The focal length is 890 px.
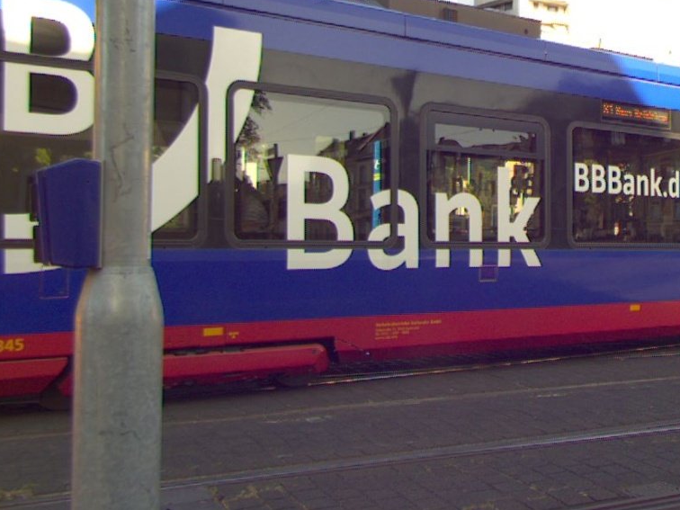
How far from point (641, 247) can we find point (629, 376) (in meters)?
2.11

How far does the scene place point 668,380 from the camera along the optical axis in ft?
24.7

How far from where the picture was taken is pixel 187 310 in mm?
7081

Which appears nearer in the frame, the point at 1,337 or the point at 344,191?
the point at 1,337

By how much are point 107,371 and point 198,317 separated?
73 centimetres

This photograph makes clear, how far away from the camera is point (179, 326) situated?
7.07m

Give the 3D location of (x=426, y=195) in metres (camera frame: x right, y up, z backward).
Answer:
(0.80, 0.52, -8.10)

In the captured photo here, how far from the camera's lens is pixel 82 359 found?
6797 mm

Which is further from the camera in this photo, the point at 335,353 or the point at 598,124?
the point at 598,124

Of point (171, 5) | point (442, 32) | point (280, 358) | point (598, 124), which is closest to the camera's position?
point (171, 5)

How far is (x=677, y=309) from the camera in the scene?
9.78m

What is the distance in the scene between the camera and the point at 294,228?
24.9 feet

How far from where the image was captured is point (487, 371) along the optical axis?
27.2 feet

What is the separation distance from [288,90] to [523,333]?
3327 millimetres

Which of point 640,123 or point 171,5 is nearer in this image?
point 171,5

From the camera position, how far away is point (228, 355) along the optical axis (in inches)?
285

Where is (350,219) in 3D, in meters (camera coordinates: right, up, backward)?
(0.11, 0.30, -7.85)

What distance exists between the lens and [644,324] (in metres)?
9.66

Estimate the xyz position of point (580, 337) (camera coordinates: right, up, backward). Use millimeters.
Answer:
(2995, -1002, -10751)

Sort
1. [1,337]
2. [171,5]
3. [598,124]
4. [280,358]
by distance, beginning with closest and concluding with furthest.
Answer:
[1,337] < [171,5] < [280,358] < [598,124]

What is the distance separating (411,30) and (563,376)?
132 inches

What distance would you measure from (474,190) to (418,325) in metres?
1.39

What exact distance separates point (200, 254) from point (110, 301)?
72 cm
